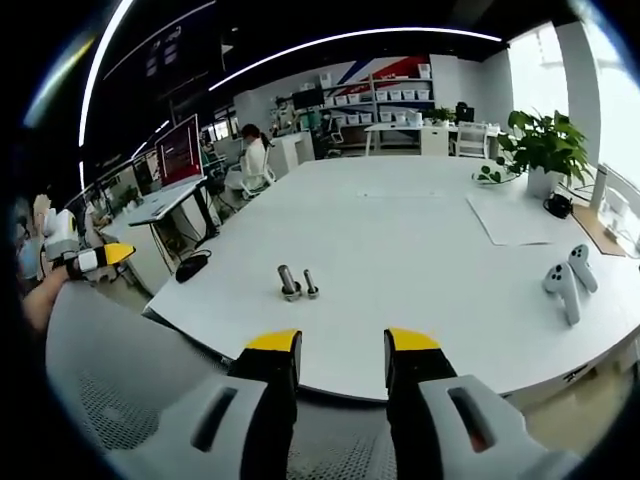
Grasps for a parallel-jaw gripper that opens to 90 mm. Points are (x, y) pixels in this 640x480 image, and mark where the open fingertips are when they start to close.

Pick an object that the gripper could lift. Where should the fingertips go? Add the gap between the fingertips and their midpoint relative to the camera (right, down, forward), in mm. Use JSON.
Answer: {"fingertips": [[276, 285], [298, 273]], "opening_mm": 46, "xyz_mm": [-84, 74, 362]}

